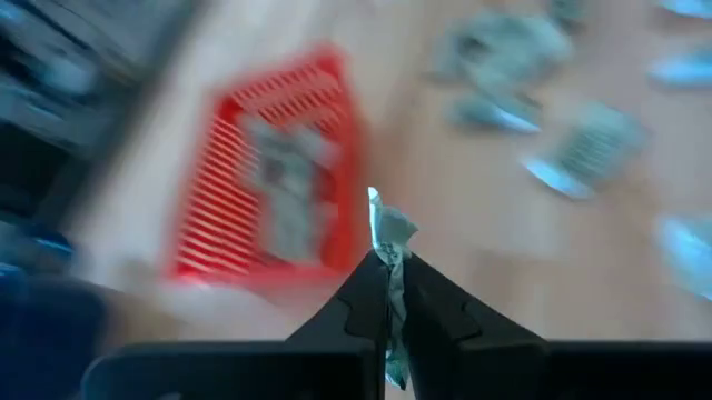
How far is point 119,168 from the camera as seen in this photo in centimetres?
38.3

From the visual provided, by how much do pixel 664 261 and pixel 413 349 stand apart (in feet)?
0.470

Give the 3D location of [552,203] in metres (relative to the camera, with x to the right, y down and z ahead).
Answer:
(0.101, 0.000, 0.187)

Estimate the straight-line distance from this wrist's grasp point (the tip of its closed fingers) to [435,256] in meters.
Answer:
0.097

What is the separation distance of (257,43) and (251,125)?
0.477 ft

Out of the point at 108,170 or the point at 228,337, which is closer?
the point at 228,337

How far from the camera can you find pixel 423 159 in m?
0.232

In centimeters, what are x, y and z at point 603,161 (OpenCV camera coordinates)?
(12.6, -2.2, 18.4)

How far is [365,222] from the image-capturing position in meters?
0.229

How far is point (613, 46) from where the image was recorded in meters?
0.211

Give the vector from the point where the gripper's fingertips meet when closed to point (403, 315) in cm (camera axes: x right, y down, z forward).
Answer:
(0.1, 0.8, -2.1)

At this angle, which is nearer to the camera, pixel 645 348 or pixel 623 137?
pixel 645 348

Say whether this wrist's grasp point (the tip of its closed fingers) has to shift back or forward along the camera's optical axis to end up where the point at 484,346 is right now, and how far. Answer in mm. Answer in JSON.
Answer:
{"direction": "back", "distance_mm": 54}

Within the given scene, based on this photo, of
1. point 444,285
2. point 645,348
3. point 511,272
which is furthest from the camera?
point 511,272

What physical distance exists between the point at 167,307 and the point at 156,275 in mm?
35

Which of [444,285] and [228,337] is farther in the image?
[228,337]

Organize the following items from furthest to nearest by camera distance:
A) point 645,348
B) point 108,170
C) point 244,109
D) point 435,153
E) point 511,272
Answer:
point 108,170, point 244,109, point 435,153, point 511,272, point 645,348

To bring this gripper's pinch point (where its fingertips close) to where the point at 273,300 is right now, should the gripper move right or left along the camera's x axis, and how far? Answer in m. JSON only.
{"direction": "left", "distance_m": 0.065}

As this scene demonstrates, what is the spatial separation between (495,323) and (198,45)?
0.479 metres

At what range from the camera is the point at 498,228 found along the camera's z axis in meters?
0.193

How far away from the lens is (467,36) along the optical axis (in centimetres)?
25.5

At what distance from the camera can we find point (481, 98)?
217mm

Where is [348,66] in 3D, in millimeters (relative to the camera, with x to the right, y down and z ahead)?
(-9, -115, 302)

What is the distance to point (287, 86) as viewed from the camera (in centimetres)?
25.9

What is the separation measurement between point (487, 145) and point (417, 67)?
0.298ft

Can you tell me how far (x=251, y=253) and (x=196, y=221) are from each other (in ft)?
0.140

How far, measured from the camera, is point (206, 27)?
1.460 ft
